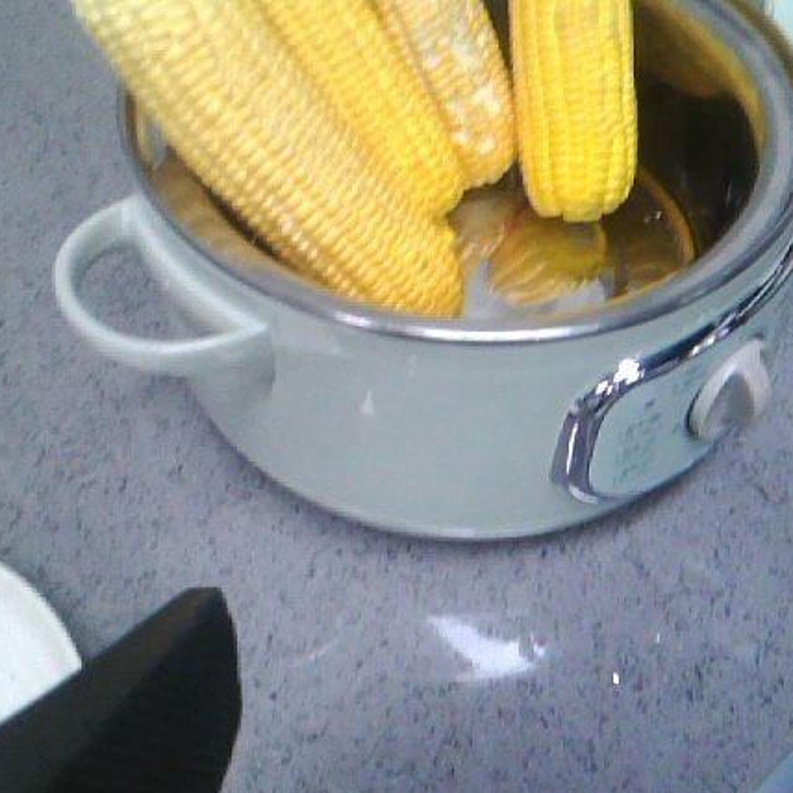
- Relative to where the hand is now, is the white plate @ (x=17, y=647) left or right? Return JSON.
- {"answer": "left"}
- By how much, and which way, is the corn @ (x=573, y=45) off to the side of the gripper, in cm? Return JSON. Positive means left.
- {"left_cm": -1.9}
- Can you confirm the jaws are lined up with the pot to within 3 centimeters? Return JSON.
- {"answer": false}
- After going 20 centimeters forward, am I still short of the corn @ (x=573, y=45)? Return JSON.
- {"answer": true}
